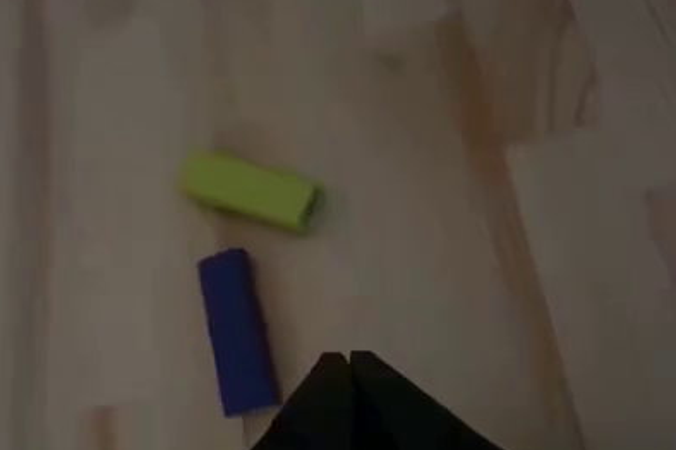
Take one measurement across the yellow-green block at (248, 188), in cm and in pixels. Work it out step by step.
Real size ≈ 2.4 cm
Edge pixels: (241, 213), (255, 167)
Size in pixels = √((255 − 241)² + (213 − 167)²) = 48 px
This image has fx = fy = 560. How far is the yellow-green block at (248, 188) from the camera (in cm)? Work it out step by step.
Distance from the camera = focal length × real size / size in pixels = 560 × 2.4 / 48 = 28.0 cm
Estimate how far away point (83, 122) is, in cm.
33.7
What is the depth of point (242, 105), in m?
0.300
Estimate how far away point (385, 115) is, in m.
0.270
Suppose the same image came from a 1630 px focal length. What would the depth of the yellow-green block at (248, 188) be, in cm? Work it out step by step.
Distance from the camera = focal length × real size / size in pixels = 1630 × 2.4 / 48 = 81.5 cm
